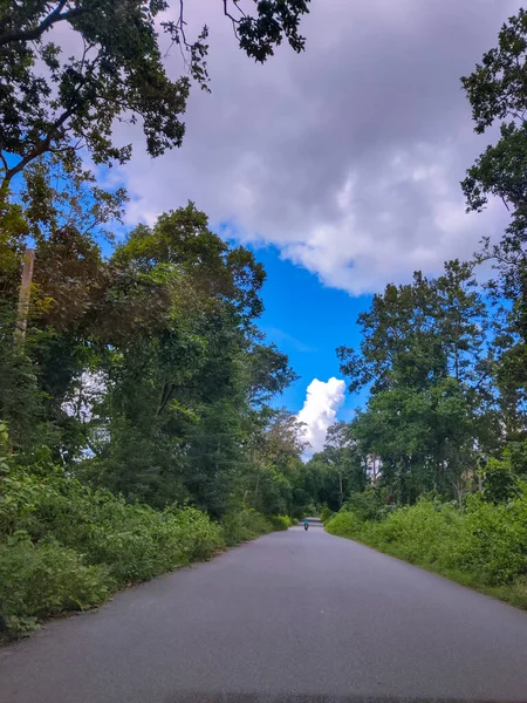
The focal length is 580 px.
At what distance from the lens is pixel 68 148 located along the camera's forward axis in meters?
11.8

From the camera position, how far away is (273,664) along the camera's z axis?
5117 mm

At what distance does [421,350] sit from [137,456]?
20.1m

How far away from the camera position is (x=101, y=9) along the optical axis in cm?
825

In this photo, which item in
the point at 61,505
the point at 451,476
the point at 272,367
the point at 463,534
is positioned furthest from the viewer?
the point at 272,367

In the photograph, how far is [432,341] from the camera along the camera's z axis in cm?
3269

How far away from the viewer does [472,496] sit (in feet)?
50.9

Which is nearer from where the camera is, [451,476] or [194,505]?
[194,505]

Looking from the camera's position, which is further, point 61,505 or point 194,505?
point 194,505

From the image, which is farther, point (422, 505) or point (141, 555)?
point (422, 505)

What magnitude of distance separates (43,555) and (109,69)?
7.91 metres

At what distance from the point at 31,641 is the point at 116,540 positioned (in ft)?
14.3

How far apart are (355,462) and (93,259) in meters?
37.9

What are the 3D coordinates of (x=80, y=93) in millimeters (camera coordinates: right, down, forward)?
(-3401, -4791, 10727)

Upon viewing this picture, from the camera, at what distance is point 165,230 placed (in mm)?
21625

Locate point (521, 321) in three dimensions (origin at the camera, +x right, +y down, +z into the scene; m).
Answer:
(6.18, -0.72, 13.84)

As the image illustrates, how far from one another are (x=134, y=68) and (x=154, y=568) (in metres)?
9.30

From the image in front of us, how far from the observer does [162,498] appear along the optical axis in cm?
1914

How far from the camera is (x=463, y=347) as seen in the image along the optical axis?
32344mm

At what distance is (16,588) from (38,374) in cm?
732

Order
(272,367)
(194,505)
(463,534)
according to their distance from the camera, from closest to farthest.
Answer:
(463,534), (194,505), (272,367)

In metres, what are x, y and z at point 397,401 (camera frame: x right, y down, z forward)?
(7.32, 2.72, 31.55)

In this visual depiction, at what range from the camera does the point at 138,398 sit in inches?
757
